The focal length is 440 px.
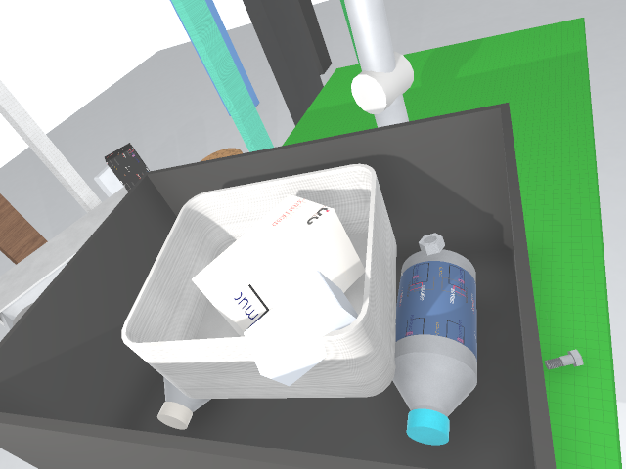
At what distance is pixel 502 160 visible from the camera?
392 mm

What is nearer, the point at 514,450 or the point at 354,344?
the point at 354,344

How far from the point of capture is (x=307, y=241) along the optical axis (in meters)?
0.355

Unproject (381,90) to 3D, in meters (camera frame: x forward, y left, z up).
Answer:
(0.560, -0.088, 0.185)

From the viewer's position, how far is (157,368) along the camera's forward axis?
13.84 inches

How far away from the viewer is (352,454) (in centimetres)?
36.2

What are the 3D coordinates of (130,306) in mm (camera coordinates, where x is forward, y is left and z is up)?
(480, 200, -79)

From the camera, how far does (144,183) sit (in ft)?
1.684

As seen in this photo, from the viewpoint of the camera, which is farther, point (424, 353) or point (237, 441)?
point (237, 441)

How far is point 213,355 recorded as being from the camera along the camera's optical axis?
31.9 centimetres

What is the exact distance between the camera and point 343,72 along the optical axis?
101.0 cm

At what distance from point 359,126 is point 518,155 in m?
0.299

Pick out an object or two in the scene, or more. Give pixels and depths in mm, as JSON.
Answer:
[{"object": "bottle", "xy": [435, 341], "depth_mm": 335}, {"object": "nut", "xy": [431, 243], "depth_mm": 393}, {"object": "box", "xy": [279, 261], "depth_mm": 343}, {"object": "bolt", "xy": [565, 361], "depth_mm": 352}]

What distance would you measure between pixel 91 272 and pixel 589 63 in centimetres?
228.0

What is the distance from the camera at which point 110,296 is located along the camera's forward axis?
45.7cm

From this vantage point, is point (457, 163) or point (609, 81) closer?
point (457, 163)

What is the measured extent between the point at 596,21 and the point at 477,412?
2.621m

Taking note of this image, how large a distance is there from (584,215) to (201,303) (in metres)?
0.412
